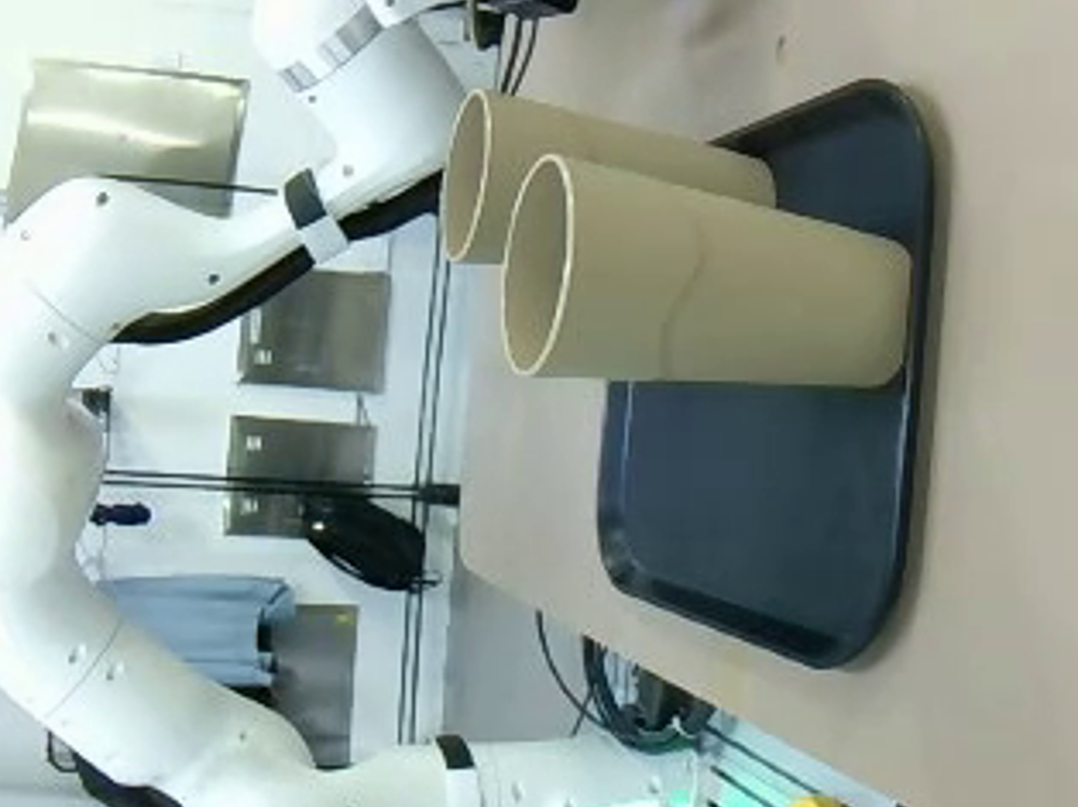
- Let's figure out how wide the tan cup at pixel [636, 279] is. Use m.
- ~0.072 meters
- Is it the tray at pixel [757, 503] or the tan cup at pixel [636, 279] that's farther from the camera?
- the tray
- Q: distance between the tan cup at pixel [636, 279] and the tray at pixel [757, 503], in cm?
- ~21.1 centimeters
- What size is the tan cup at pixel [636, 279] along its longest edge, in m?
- ~0.167 meters
